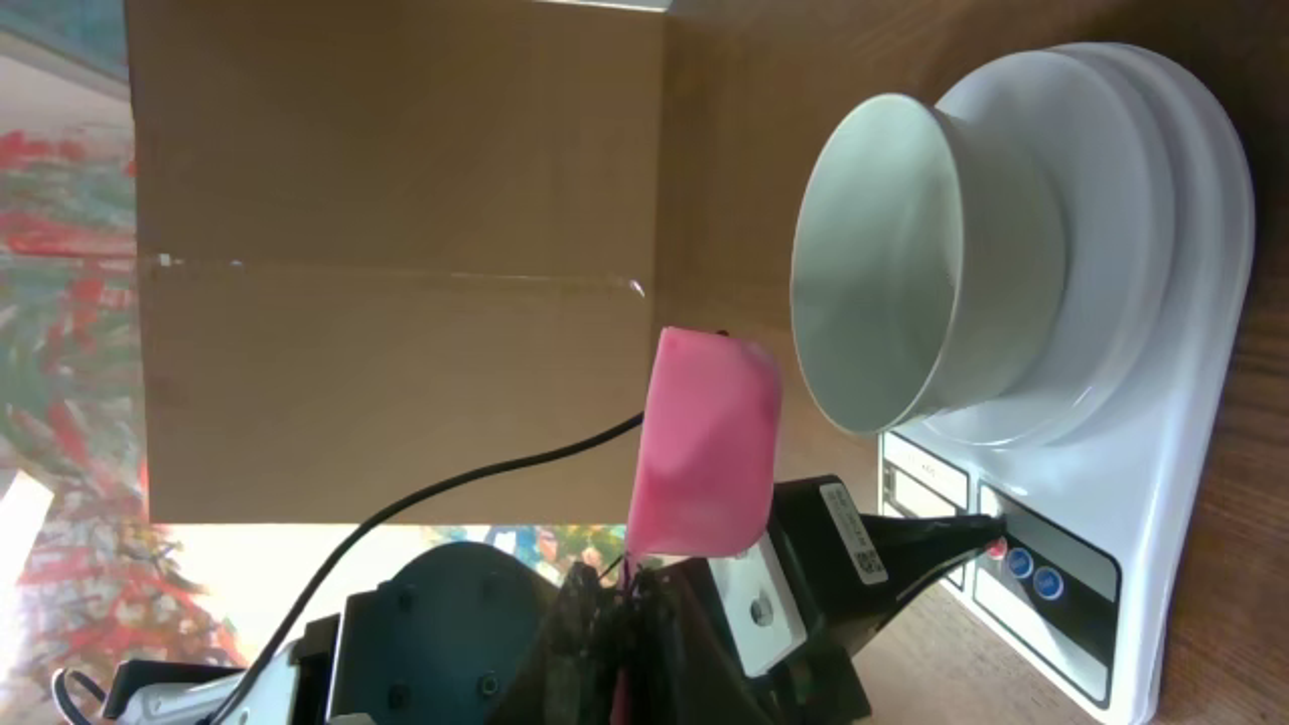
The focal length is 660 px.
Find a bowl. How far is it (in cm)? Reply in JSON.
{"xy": [929, 248], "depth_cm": 26.6}
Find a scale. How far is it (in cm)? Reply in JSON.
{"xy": [1072, 456], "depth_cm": 21.7}
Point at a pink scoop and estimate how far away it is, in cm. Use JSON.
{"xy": [705, 466], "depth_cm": 10.3}
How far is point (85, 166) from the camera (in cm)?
219.2
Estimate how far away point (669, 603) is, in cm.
7.9
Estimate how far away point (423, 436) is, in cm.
103.7
